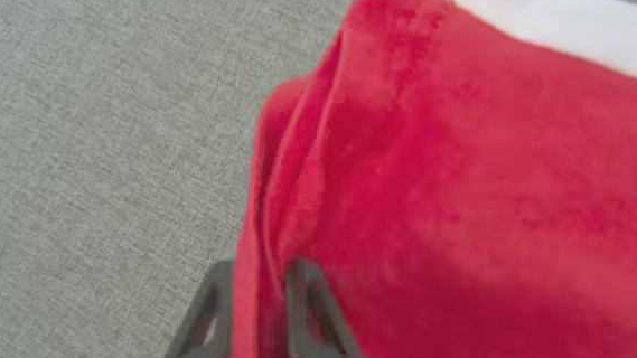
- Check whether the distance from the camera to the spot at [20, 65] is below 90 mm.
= No
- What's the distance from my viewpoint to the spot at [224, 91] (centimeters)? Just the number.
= 18
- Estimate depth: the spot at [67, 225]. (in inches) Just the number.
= 7
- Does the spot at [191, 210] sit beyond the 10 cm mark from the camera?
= Yes
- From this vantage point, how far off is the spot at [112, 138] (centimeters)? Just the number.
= 18
